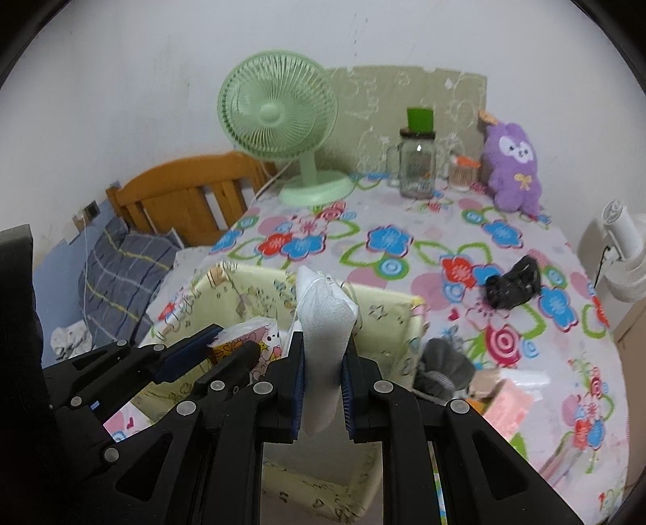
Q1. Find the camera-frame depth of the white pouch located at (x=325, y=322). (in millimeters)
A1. 92

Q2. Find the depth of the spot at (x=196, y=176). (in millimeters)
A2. 684

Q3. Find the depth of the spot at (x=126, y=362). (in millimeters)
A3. 94

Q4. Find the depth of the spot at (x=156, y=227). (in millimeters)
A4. 922

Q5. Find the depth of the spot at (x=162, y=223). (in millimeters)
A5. 891

